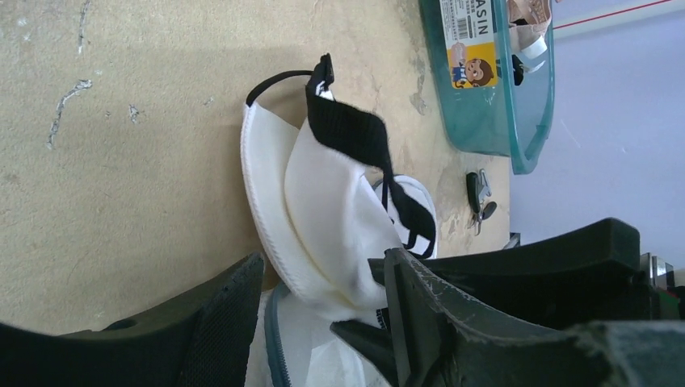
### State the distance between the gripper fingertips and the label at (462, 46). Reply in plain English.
The Euclidean distance from the gripper fingertips to the label at (462, 46) is 27.8 cm.

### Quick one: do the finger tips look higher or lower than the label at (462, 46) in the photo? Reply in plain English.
In the photo, the finger tips appear lower than the label at (462, 46).

